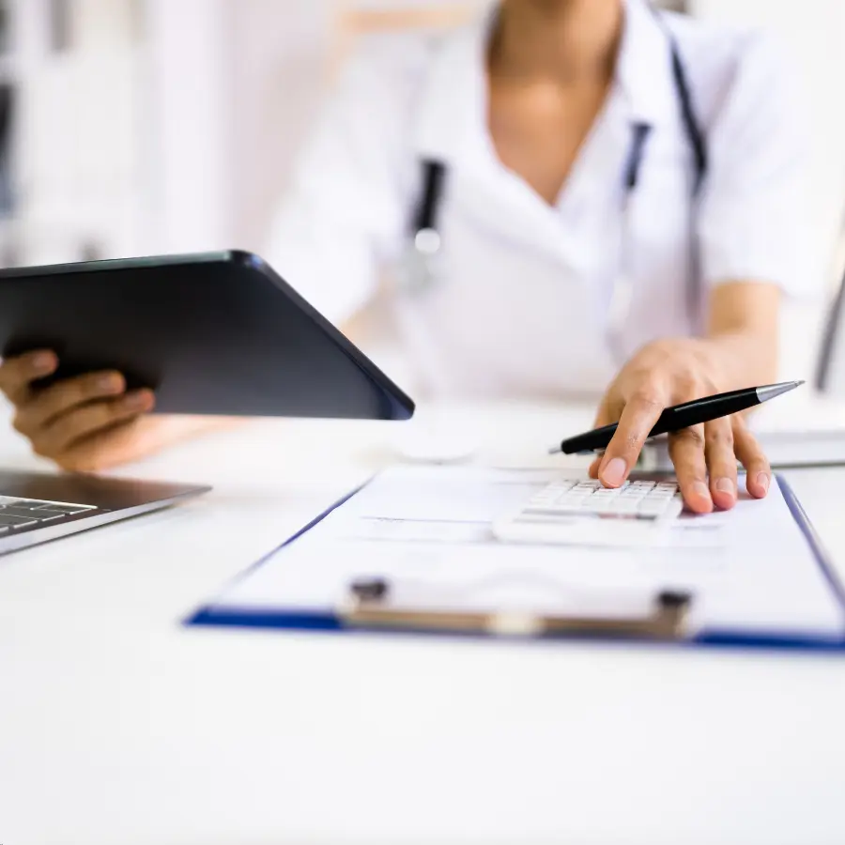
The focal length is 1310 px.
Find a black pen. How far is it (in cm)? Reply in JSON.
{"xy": [683, 415], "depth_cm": 61.1}
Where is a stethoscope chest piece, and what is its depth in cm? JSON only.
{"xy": [421, 263], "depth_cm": 104.7}
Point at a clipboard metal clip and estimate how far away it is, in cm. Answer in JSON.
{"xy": [514, 622], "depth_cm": 47.7}
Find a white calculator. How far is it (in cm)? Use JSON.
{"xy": [594, 513], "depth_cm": 55.9}
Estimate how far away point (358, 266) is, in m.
1.05
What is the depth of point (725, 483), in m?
0.58
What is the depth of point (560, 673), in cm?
46.3
